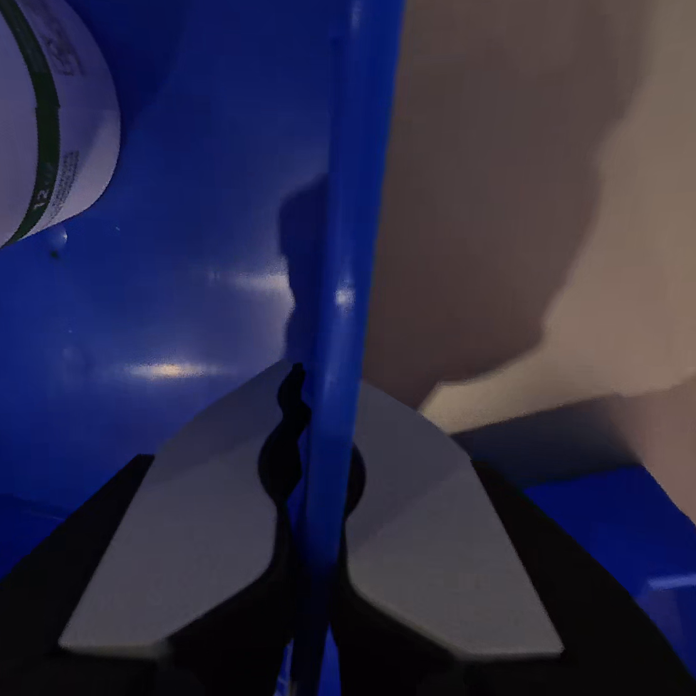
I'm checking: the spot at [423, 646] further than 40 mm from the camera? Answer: Yes.
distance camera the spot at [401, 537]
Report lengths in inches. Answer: ~3.0 in.
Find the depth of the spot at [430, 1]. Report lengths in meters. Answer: ~0.224 m.
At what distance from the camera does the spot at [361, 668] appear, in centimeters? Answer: ~6.8 cm.
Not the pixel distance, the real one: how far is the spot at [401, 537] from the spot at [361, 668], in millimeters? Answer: ~20 mm.
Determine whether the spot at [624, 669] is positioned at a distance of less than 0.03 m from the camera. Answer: No.
